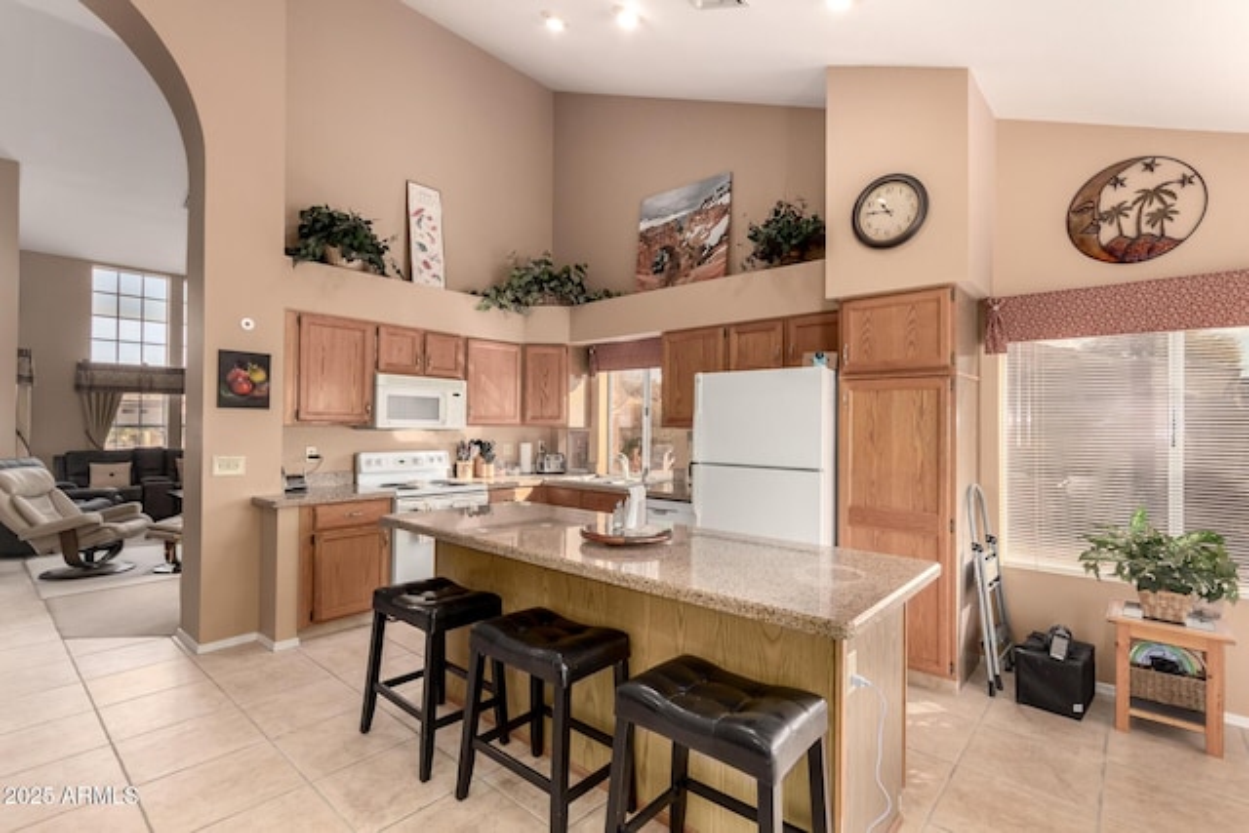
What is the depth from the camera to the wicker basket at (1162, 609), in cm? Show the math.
Edges: (1138, 602), (1192, 610)
Real span across the line of sight ≈ 25.3 cm
Apparent span = √((1192 − 1138)² + (610 − 602)²) = 55 px
Focal length ≈ 610 px
Depth = focal length × real span ÷ apparent span = 610 × 25.3 ÷ 55 = 280.6 cm
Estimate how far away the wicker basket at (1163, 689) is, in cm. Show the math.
Edges: (1129, 682), (1205, 696)
Real span across the line of sight ≈ 35.9 cm
Apparent span = √((1205 − 1129)² + (696 − 682)²) = 77 px
Depth = focal length × real span ÷ apparent span = 610 × 35.9 ÷ 77 = 284.4 cm
